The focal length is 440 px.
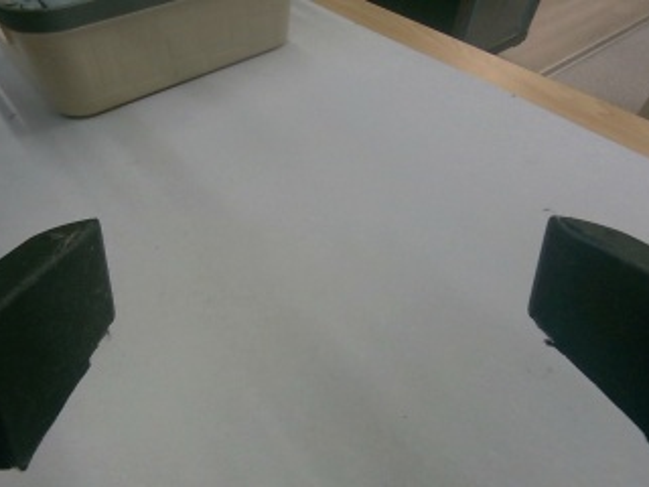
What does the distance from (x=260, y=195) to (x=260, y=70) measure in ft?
0.594

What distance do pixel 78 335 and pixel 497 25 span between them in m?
1.988

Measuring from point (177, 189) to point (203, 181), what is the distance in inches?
0.78

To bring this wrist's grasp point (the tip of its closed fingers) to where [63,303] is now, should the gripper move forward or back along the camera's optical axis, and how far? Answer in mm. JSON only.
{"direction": "back", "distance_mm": 41}

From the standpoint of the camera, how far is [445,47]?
0.529 m

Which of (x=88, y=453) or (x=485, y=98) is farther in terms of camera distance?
(x=485, y=98)

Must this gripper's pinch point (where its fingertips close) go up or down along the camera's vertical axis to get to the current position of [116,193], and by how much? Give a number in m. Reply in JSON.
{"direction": "up", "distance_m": 0.042}

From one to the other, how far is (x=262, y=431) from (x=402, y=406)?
0.068m

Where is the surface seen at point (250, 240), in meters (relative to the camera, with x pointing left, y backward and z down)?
(0.048, -0.281, -0.002)

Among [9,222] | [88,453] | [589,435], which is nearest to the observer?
[88,453]

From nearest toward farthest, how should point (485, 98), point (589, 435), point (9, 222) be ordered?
point (589, 435) < point (9, 222) < point (485, 98)

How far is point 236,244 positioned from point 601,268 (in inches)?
8.85

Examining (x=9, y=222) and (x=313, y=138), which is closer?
(x=9, y=222)

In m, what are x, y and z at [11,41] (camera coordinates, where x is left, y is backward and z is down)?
(0.238, -0.315, -0.154)

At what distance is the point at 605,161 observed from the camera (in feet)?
1.189

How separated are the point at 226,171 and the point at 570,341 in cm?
27.6

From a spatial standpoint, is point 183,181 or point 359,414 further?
point 183,181

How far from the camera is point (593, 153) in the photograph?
36.8cm

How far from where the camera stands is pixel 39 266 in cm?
6.7

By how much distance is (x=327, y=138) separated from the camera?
1.178 ft

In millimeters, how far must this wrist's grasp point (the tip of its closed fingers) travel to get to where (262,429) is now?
125

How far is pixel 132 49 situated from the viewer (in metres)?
0.342

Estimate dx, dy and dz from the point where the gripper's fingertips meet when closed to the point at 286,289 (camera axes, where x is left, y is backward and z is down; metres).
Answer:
(0.022, -0.146, 0.020)

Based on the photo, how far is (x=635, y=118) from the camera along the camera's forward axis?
0.448 m

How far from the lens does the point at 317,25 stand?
0.503 metres

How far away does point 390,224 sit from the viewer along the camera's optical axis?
300 millimetres

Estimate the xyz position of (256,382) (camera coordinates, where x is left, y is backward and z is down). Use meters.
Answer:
(0.034, -0.219, 0.070)
